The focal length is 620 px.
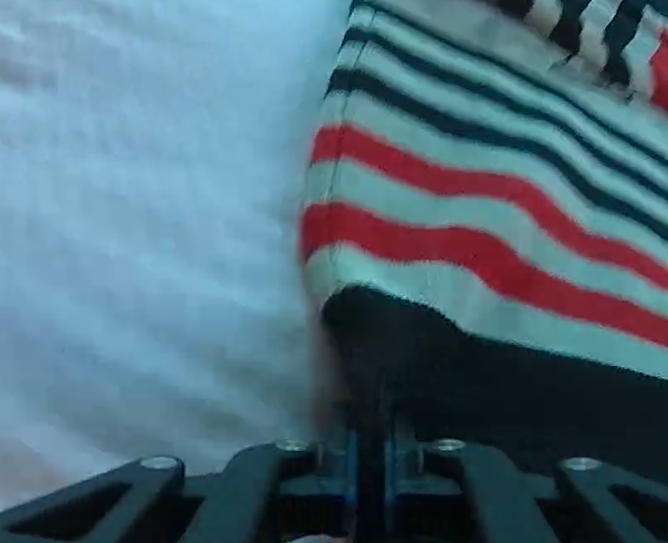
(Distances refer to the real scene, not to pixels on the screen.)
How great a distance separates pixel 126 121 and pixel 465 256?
0.387 ft

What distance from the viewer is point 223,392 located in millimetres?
154

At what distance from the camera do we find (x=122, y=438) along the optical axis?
0.139 m

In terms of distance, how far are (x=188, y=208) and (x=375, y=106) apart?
0.082 m

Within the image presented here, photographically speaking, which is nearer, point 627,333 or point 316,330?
point 316,330

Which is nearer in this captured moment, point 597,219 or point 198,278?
point 198,278

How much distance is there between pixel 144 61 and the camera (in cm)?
21.0

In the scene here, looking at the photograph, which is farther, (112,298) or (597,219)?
(597,219)

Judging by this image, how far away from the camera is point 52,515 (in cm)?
7.8

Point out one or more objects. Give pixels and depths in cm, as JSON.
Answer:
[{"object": "floral bedsheet", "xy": [12, 82], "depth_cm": 18.5}, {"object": "red-and-navy striped knitted sweater", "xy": [552, 174], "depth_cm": 23.7}]

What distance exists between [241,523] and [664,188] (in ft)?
0.925

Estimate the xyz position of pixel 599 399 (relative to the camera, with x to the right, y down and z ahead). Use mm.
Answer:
(74, 36, 159)

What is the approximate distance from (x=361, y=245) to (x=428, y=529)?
9.7 cm

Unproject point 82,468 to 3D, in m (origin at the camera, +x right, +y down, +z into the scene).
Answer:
(-0.059, 0.046, 0.132)

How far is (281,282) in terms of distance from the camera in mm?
178

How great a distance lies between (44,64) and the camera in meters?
0.194

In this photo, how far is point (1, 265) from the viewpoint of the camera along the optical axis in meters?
0.151

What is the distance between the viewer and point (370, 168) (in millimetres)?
201
